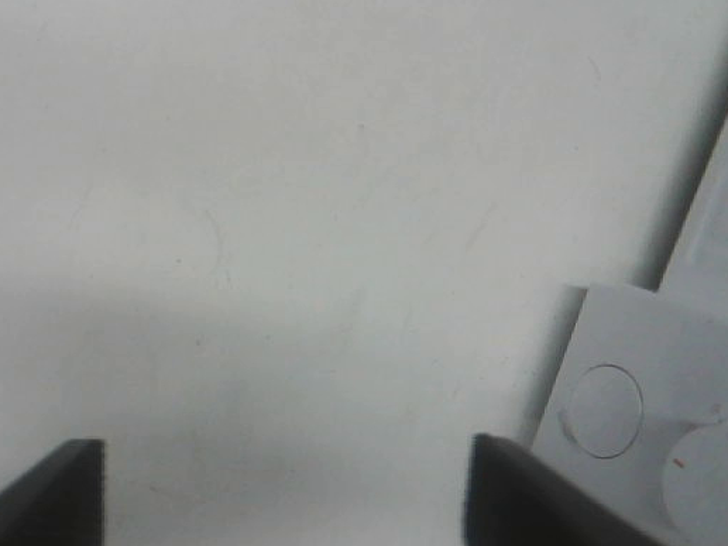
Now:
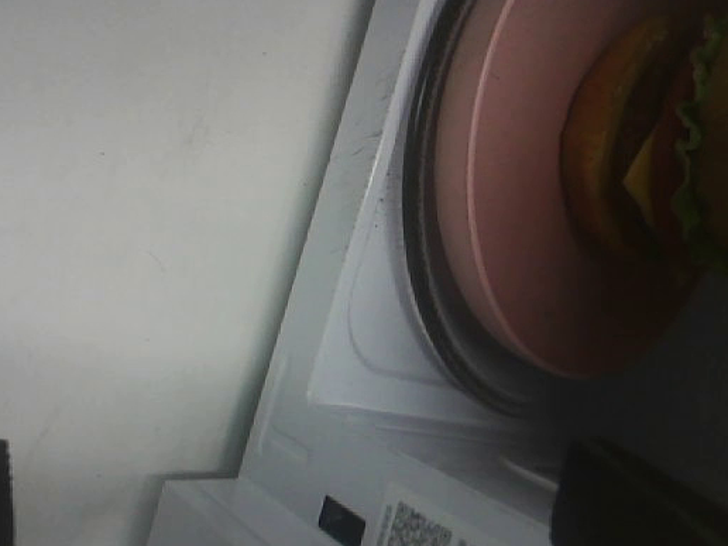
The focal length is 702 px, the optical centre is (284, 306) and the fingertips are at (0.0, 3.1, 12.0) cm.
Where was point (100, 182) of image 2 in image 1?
out of view
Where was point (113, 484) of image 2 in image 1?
[534, 285]
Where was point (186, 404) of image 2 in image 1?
[607, 214]
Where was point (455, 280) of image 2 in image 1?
out of view
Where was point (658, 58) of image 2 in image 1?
out of view
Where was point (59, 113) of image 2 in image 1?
out of view
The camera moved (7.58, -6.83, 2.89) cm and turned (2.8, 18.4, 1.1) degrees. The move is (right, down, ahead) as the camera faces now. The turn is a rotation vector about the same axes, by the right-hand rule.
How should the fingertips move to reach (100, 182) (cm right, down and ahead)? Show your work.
Match in image 1: out of view, so can't triangulate
Depth ~ 26.1 cm
Right of the camera = (x - centre x) * depth / focal length = (100 - 284) * 26.1 / 702 = -6.8 cm
Down from the camera = (y - centre y) * depth / focal length = (182 - 306) * 26.1 / 702 = -4.6 cm
Offset = (right, down, depth) - fingertips = (-6.8, -4.6, 26.1) - (0.0, 3.1, 12.0) = (-6.8, -7.7, 14.1) cm
If I closed now, would that point be between the fingertips? no
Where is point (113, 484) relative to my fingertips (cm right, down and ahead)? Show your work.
Match in image 1: (534, 285)
Lens distortion: small
Without the rotation = (534, 285) rotated by (-2.8, -18.4, -1.1) degrees = (299, 317)
Parallax in x = 299 - 113 = 186 px
Pixels from centre = 299 - 284 = 15 px
Depth = (focal length * move right - pixels from centre * move ahead) / parallax = (702 * 7.58 - 15 * 2.89) / 186 = (5321.16 - 43.35) / 186 = 5277.81 / 186 = 28.4 cm
Right of the camera = (x - centre x) * depth / focal length = (113 - 284) * 28.4 / 702 = -6.9 cm
Down from the camera = (y - centre y) * depth / focal length = (484 - 306) * 28.4 / 702 = 7.2 cm
Offset = (right, down, depth) - fingertips = (-6.9, 7.2, 28.4) - (0.0, 3.1, 12.0) = (-6.9, 4.1, 16.4) cm
If I closed now, would that point be between the fingertips? no
